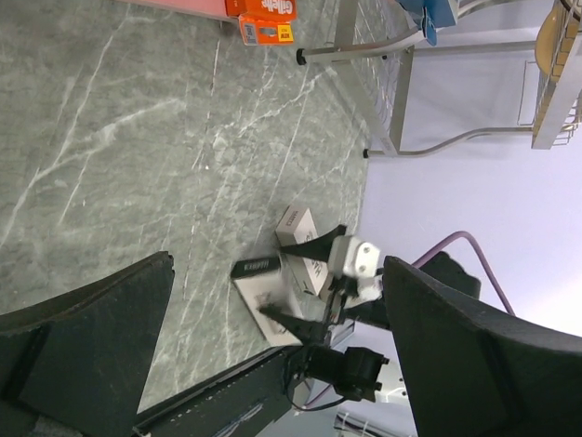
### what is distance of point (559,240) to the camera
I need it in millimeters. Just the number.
755

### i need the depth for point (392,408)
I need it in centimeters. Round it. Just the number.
90

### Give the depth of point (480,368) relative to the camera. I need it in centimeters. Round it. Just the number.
7

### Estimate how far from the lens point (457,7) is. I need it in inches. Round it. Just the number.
12

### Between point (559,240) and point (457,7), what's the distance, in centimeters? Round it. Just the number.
65

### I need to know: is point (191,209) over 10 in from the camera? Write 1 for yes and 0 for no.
1

